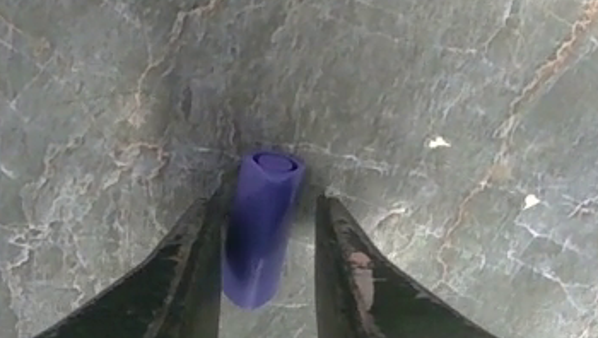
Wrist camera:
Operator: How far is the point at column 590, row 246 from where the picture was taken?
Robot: ~16.1 cm
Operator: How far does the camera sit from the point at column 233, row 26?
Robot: ~13.8 cm
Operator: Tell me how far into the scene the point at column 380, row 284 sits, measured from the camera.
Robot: ~9.7 cm
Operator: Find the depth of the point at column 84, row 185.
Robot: ~15.0 cm
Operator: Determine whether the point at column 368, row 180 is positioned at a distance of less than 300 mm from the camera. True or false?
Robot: true
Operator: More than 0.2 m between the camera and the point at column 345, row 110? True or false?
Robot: false
